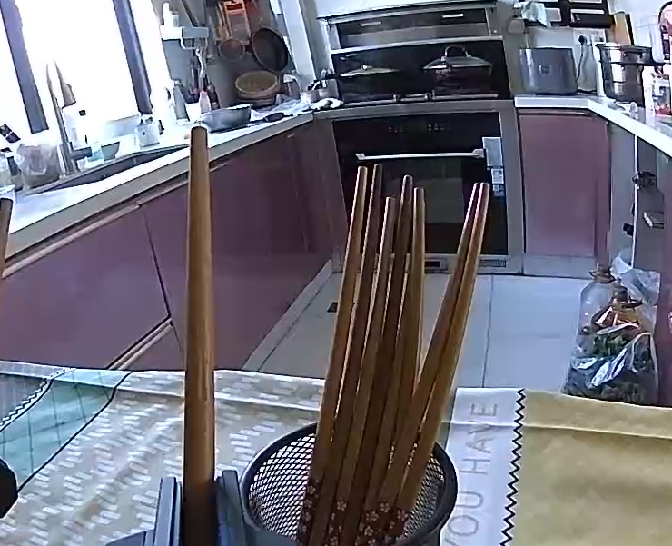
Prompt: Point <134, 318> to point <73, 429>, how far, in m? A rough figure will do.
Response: 0.9 m.

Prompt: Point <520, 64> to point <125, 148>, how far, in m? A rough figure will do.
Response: 1.8 m.

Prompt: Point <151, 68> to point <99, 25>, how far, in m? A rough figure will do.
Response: 0.3 m.

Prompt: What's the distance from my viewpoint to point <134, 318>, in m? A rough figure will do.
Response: 1.2 m.

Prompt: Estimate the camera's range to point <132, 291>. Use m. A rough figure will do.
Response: 1.2 m.

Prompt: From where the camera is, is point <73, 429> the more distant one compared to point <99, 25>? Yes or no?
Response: No.

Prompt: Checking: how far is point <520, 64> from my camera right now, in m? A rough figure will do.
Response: 2.4 m.

